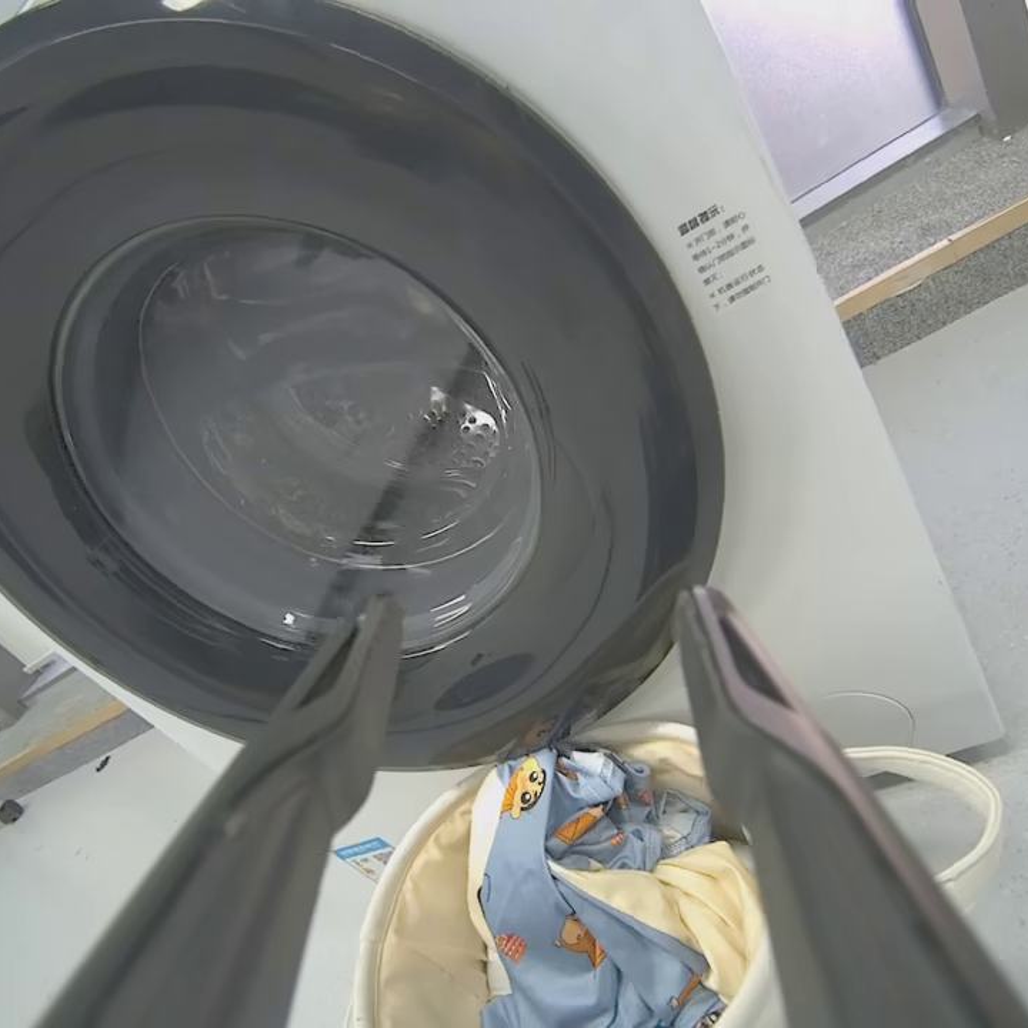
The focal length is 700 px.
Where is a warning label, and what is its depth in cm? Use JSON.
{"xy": [717, 233], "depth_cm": 34.2}
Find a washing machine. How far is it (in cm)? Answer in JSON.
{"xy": [247, 311], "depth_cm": 40.7}
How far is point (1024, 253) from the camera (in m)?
0.97
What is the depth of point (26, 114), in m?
0.31
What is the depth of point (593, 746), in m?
0.51
